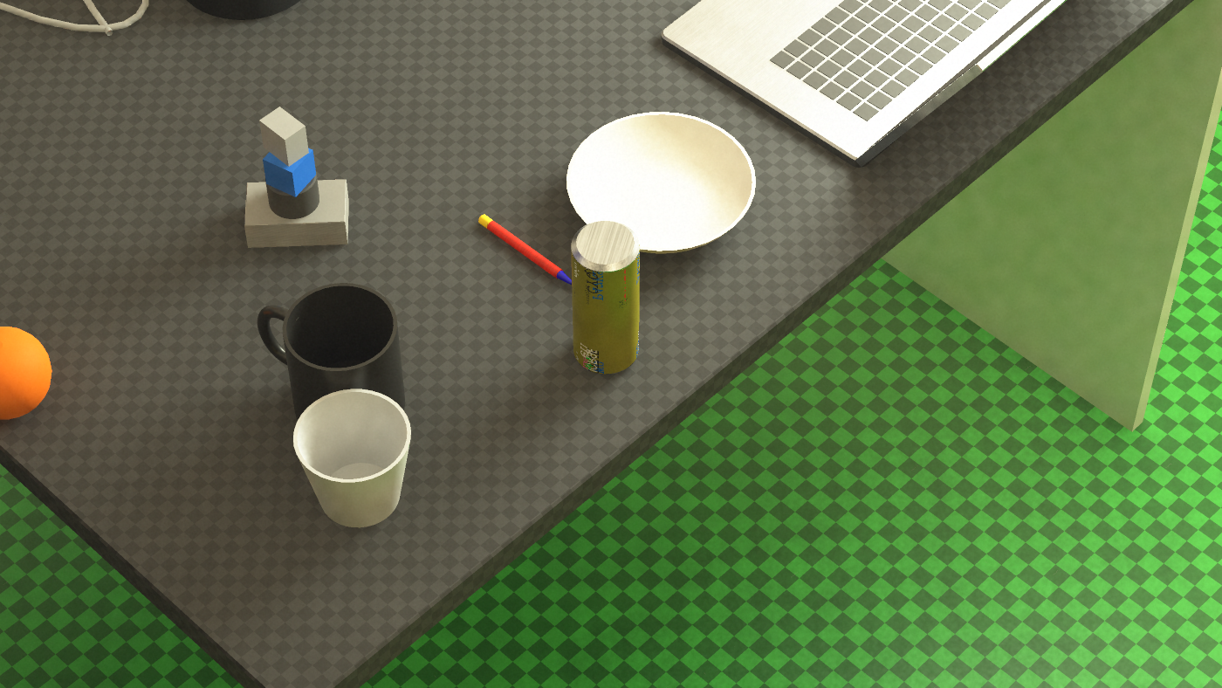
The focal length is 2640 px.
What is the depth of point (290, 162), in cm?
214.3
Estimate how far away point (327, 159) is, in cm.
227.3
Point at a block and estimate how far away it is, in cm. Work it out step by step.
Pixel: (284, 136)
Edges: (262, 119), (306, 154)
Apparent size = √((306 - 262)² + (154 - 119)²) = 56 px
True size ≈ 4.6 cm
Distance from the camera = focal length × true size / apparent size = 2640 × 4.6 / 56 = 216.9 cm
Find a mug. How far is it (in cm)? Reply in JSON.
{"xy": [336, 342], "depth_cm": 210.6}
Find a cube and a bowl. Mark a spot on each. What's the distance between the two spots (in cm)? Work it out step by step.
Cube: at (290, 175), depth ≈ 214.5 cm
Bowl: at (662, 180), depth ≈ 225.1 cm
Difference across the image ≈ 30.5 cm
Depth difference = 225.1 - 214.5 = 10.6 cm
Distance = √(difference across the image² + depth difference²) = √(30.5² + 10.6²) = 32.3 cm
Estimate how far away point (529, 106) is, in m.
2.31
